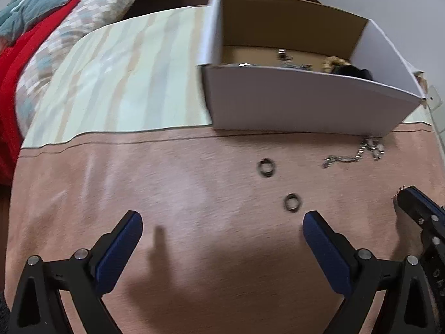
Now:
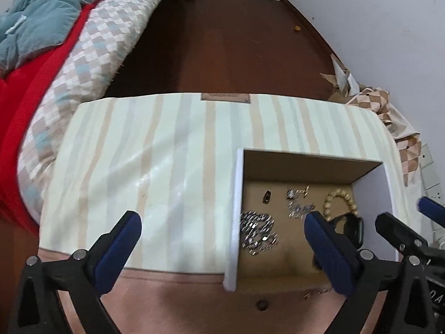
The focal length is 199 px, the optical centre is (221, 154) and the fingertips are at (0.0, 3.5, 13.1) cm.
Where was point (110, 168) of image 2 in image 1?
[103, 59]
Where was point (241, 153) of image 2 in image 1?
out of view
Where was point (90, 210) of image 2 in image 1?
[78, 91]
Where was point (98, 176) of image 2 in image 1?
[90, 68]
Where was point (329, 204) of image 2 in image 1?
[328, 65]
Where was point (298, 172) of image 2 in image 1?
[290, 37]
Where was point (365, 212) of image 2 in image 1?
[369, 67]
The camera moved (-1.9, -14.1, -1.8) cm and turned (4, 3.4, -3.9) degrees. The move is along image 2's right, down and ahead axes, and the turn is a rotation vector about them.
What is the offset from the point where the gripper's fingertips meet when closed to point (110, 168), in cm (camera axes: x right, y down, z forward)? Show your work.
Same point in image 1: (103, 59)
Lens distortion: too large to triangulate
Depth by eye ≈ 22.5 cm
Right of the camera ≈ -14.2 cm
Down from the camera ≈ 1.8 cm
From the fingertips = (right, down, depth) − fingertips = (-14.2, 1.8, 22.5) − (0.0, 3.5, 13.1) = (-14.2, -1.7, 9.4) cm
Would closing now pinch that exact spot? no
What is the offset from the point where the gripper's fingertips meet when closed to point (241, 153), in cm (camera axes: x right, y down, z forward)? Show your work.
Same point in image 1: out of view, so can't triangulate
Depth by eye ≈ 16.8 cm
Right of the camera = (x − centre x) × depth ÷ focal length = (241 − 221) × 16.8 ÷ 199 = 1.7 cm
Down from the camera = (y − centre y) × depth ÷ focal length = (153 − 154) × 16.8 ÷ 199 = -0.1 cm
From the fingertips = (right, down, depth) − fingertips = (1.7, -0.1, 16.8) − (0.0, 3.5, 13.1) = (1.7, -3.6, 3.7) cm
Would closing now pinch that exact spot? no
